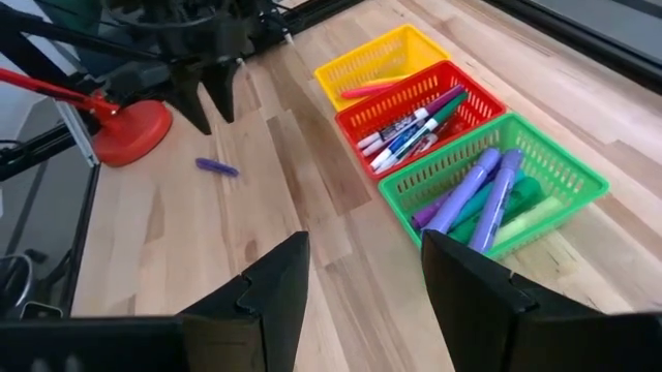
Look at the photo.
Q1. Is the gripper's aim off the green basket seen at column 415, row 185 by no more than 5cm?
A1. no

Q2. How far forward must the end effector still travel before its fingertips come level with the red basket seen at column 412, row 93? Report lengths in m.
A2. 0.33m

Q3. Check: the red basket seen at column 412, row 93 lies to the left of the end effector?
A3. no

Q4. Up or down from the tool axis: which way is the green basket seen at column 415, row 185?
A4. down

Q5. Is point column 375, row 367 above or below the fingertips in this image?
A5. below

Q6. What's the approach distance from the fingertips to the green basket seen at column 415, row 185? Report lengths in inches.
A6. 9in

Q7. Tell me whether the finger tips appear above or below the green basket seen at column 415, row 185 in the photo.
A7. below

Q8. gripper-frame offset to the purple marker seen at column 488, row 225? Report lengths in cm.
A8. right 12cm / down 8cm / forward 16cm

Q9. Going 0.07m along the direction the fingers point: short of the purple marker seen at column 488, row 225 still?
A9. yes

